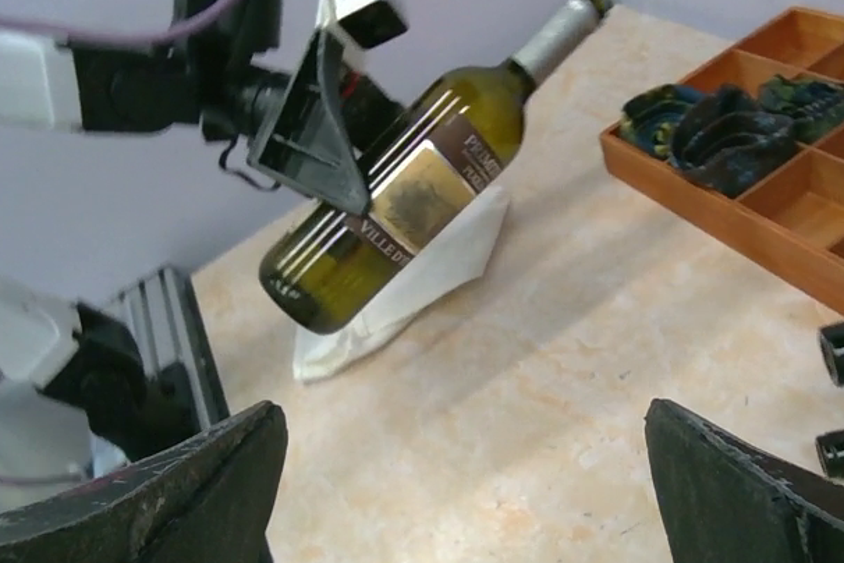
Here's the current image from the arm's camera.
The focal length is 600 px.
How should the gripper move sideways to line up with the bottle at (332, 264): to the left or to the right?
Left
Vertically in the image, from the brown label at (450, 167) to the bottle: up or down?
Down
Looking at the image, are the gripper's fingertips to the left or to the right of the brown label?
Right
